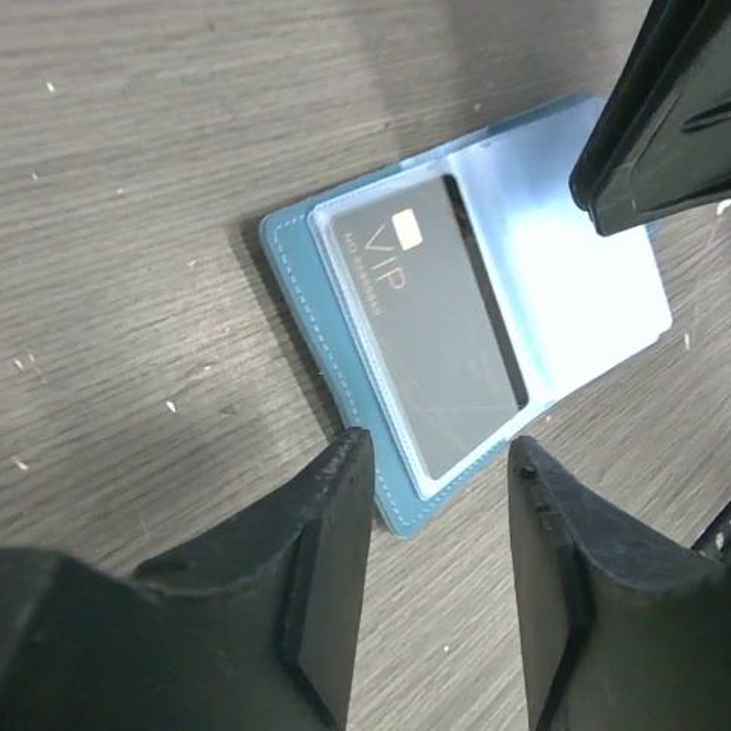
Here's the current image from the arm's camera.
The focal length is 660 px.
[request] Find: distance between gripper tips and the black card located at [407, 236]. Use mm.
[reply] 78 millimeters
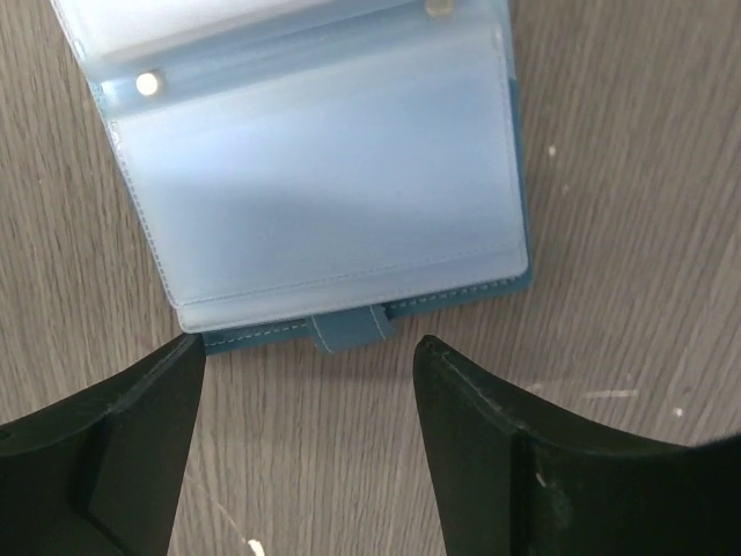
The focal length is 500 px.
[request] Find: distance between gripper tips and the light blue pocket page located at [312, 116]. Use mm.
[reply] 66 millimeters
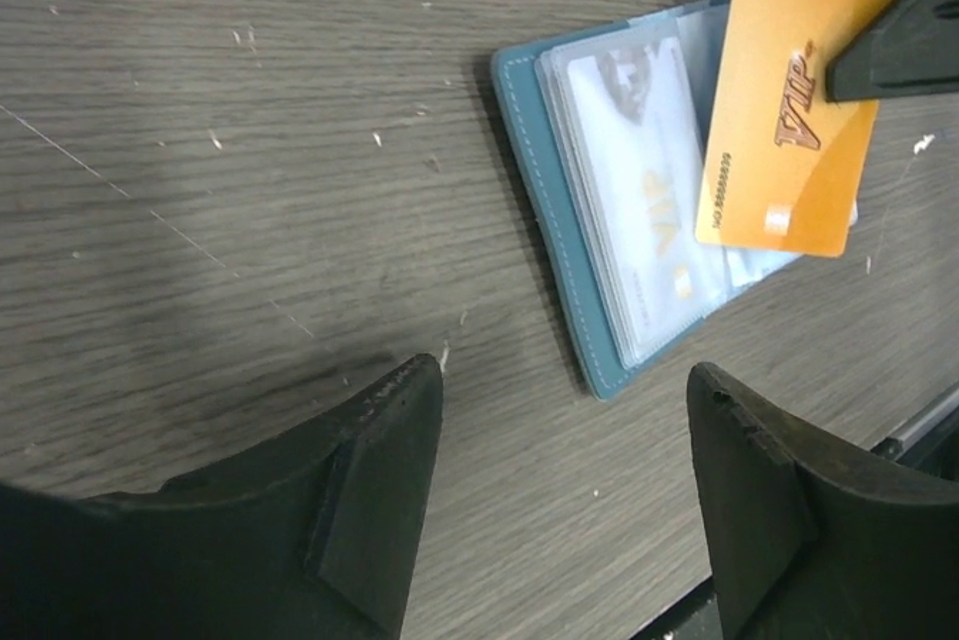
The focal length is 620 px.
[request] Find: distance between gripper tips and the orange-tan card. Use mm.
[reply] 115 millimeters
